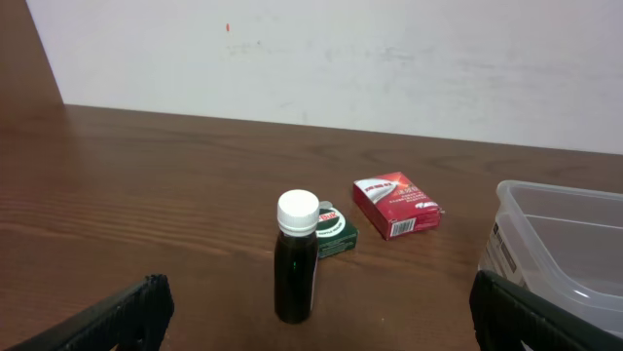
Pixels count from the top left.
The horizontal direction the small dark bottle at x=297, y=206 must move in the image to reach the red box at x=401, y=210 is right.
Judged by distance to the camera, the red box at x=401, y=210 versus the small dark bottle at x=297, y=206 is farther.
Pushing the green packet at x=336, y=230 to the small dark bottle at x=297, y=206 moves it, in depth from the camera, closer
